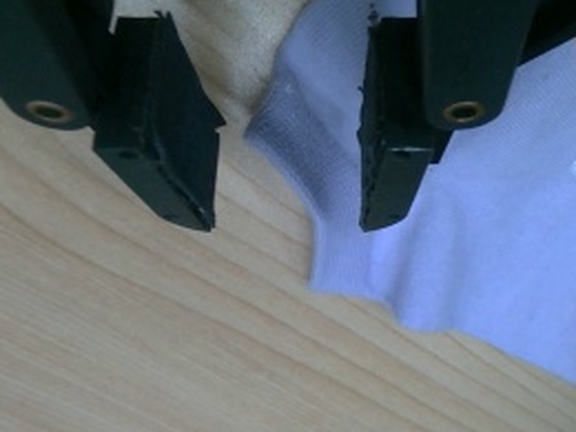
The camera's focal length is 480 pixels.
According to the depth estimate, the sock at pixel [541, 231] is 0.13 m from the camera.
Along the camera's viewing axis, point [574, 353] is 0.16 m out.
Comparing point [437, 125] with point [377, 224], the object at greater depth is point [377, 224].
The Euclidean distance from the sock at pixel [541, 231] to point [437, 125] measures 0.09 m.
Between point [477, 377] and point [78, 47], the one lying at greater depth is point [477, 377].
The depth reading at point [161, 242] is 0.14 m.
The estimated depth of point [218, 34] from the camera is 0.11 m.
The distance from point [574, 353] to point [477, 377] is 0.03 m.
